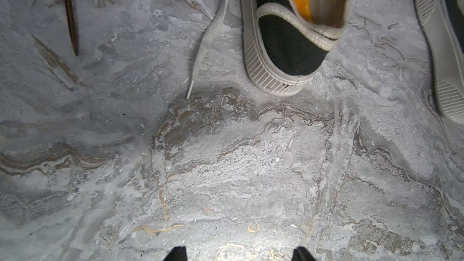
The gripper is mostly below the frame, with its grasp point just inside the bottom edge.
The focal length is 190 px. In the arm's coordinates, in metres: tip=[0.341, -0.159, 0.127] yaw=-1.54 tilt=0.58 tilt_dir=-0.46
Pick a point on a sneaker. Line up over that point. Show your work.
Sneaker: at (295, 22)
Where the gripper would land: (209, 206)
Offset right in the image ≈ 0.059 m
Offset up in the image ≈ 0.149 m
Image right, in the arm's axes = (cos(yaw), sin(yaw)) = (cos(-1.54), sin(-1.54)) = (0.031, -1.000)
Image up, in the arm's axes = (-sin(yaw), cos(yaw)) = (1.000, 0.031)
Move = offset right × image right + offset up × image up = 0.059 × (0.031, -1.000) + 0.149 × (1.000, 0.031) = (0.151, -0.054) m
New position = tip + move = (0.341, -0.159) + (0.151, -0.054) = (0.492, -0.213) m
Distance to move = √(0.151² + (-0.054)²) = 0.160 m
Lined up already (within 0.02 m)? 0.160 ≥ 0.02, so no
